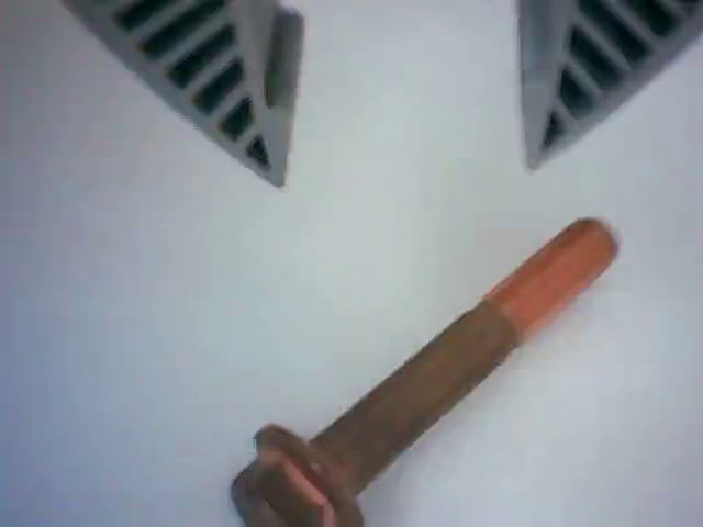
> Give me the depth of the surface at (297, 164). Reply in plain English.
The camera is separated from the surface at (297, 164) by 18.2 centimeters.
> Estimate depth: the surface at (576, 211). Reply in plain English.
The surface at (576, 211) appears at a camera distance of 17.6 centimeters.
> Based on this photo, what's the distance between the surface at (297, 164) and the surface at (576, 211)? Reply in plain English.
The surface at (576, 211) lies at a distance from the surface at (297, 164) of about 10.1 centimeters.
